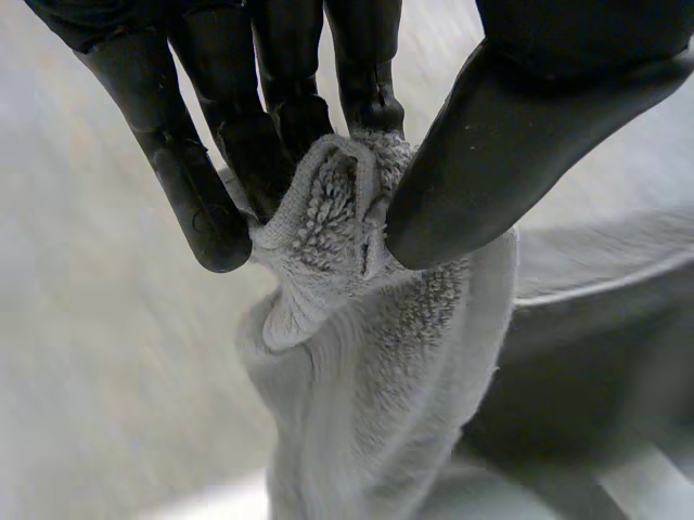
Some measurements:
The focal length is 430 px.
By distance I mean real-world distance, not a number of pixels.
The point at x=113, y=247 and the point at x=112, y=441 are 0.215 m apart.
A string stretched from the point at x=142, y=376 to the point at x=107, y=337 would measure 0.058 m.
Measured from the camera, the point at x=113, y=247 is 0.479 m away.
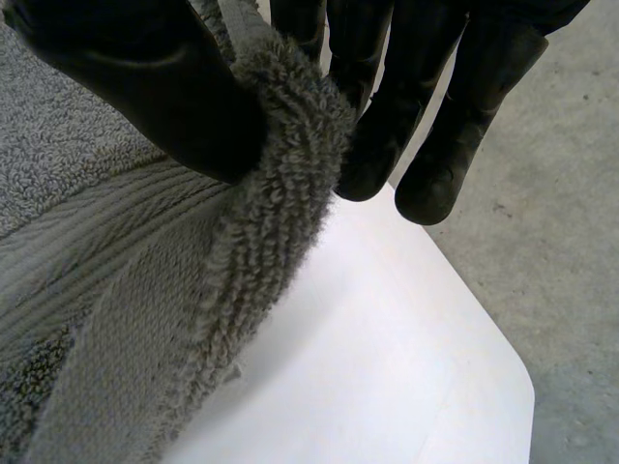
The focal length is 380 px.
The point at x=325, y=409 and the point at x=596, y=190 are 0.433 m apart.
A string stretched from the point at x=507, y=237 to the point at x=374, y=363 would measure 0.317 m.
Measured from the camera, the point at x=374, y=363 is 0.338 m away.
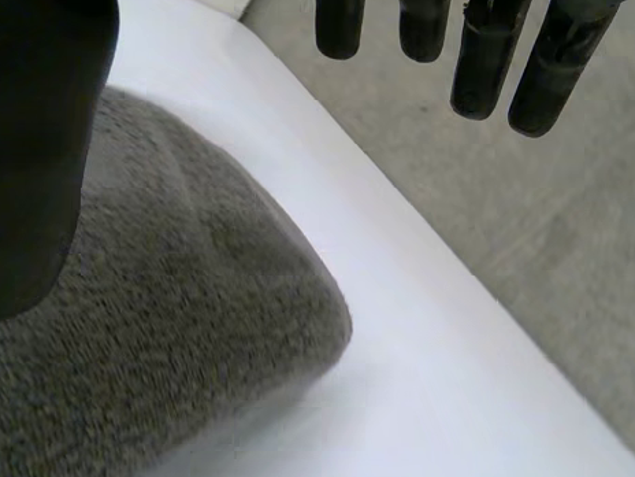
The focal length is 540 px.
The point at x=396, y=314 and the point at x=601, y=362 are 0.272 m apart.
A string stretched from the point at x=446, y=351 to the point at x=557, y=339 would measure 0.203 m.
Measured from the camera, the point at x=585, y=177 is 0.599 m away.
